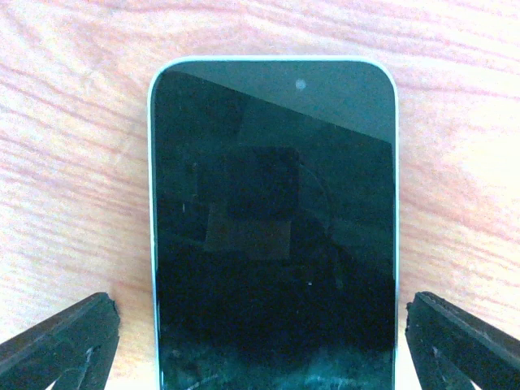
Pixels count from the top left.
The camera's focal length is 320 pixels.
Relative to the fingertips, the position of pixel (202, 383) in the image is lower.
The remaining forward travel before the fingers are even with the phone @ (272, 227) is 8 millimetres.
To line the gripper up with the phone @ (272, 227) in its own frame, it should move 3 millimetres right and 25 millimetres up.
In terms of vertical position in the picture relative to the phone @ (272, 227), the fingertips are further down.
